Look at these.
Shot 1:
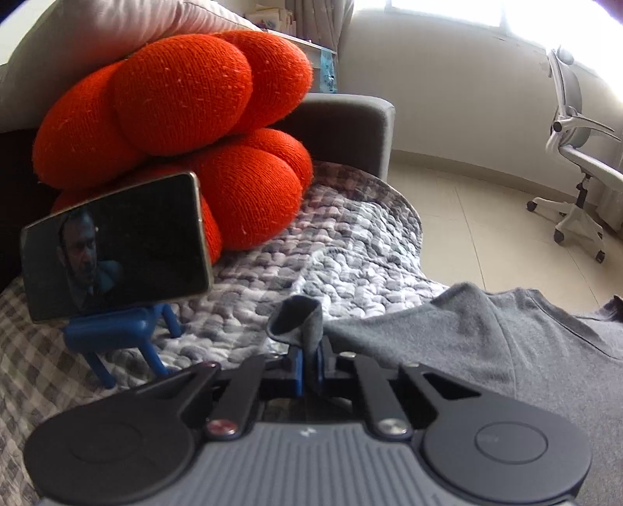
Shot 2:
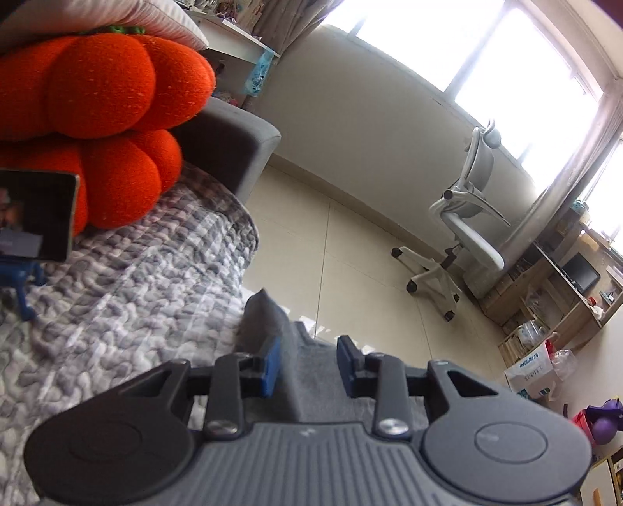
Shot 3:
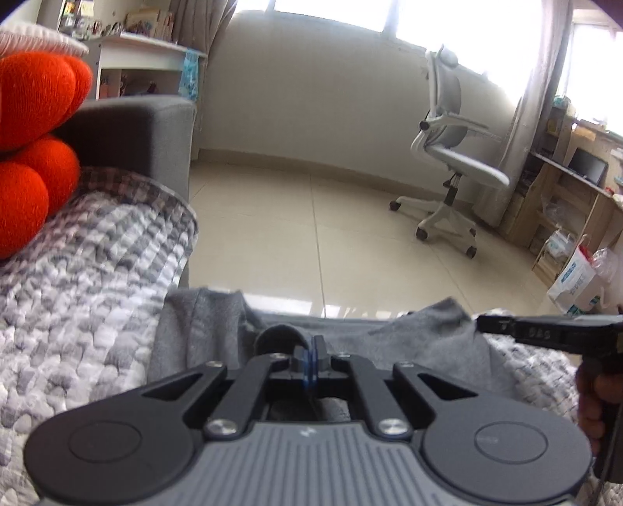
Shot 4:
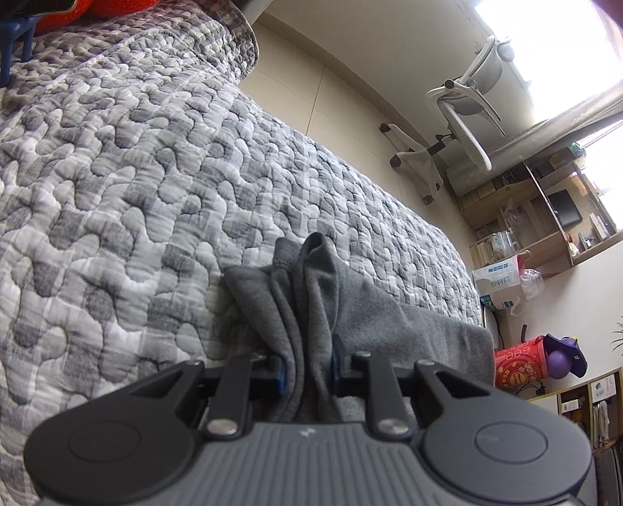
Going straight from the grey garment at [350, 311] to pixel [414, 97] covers 83.5 inches.
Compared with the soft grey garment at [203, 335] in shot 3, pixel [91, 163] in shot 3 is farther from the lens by 6.8 inches.
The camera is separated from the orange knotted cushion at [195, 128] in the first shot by 8.0 inches.
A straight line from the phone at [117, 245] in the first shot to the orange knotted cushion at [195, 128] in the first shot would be 4.5 inches long.
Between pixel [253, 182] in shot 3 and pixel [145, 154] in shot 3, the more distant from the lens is pixel [253, 182] in shot 3.
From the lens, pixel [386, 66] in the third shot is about 57.3 inches away.
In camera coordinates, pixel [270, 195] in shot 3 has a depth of 58.2 inches.
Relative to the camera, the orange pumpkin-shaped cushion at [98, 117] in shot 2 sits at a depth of 7.6 inches.
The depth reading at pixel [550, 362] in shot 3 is 8.9 inches.
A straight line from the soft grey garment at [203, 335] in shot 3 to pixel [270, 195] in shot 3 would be 54.7 inches long.
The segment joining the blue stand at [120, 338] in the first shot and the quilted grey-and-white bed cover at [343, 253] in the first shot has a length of 8.6 inches.
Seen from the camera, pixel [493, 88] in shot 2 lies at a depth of 57.3 inches.
